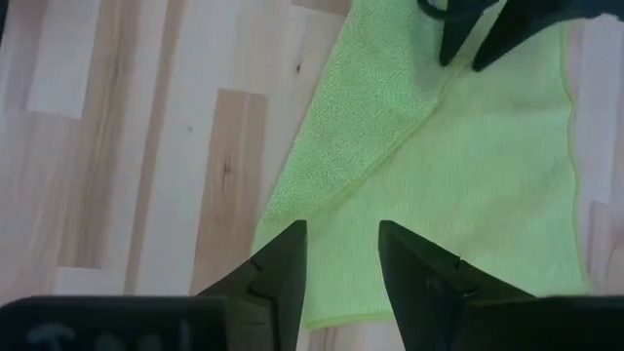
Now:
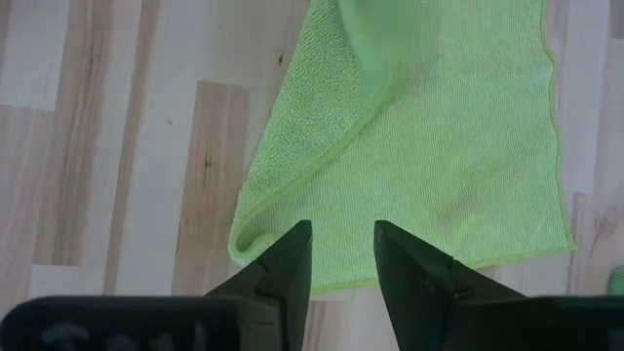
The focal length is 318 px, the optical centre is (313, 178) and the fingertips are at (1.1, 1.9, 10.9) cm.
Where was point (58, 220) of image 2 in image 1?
[82, 223]
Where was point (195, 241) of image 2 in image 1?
[213, 248]
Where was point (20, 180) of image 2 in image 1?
[47, 184]
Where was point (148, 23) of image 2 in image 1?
[171, 32]
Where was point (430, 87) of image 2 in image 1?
[450, 125]
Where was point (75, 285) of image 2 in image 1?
[96, 287]
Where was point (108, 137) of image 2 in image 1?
[131, 143]
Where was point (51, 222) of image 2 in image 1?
[75, 225]
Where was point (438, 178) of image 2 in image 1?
[454, 214]
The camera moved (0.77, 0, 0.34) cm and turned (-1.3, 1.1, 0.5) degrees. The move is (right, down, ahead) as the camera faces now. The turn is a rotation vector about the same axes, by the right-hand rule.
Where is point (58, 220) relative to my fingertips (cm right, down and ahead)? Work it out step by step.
Same point in image 1: (82, 223)
Lens distortion: small
With the camera's turn undone = (82, 223) rotated by (1.3, -1.1, -0.5) degrees = (74, 218)
Disparity in x = 74 - 58 = 16 px
Pixels from centre = 74 - 313 = -239 px
Depth = (focal length × move right - pixels from centre × move ahead) / disparity = (318 × 0.77 - (-239) × 0.34) / 16 = (244.86 - (-81.26)) / 16 = 326.12 / 16 = 20.4 cm
Right of the camera ≈ -16.6 cm
Down from the camera ≈ 2.8 cm
Offset = (right, down, depth) - fingertips = (-16.6, 2.8, 20.4) - (1.1, 1.9, 10.9) = (-17.7, 0.9, 9.5) cm
Would the fingertips close on that exact spot? no
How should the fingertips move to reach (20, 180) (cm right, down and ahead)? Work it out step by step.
Same point in image 1: (47, 184)
Lens distortion: small
With the camera's turn undone = (47, 184) rotated by (1.3, -1.1, -0.5) degrees = (37, 179)
Disparity in x = 37 - 20 = 17 px
Pixels from centre = 37 - 313 = -276 px
Depth = (focal length × move right - pixels from centre × move ahead) / disparity = (318 × 0.77 - (-276) × 0.34) / 17 = (244.86 - (-93.84)) / 17 = 338.7 / 17 = 19.9 cm
Right of the camera ≈ -18.6 cm
Down from the camera ≈ 0.2 cm
Offset = (right, down, depth) - fingertips = (-18.6, 0.2, 19.9) - (1.1, 1.9, 10.9) = (-19.7, -1.7, 9.0) cm
Would the fingertips close on that exact spot? no
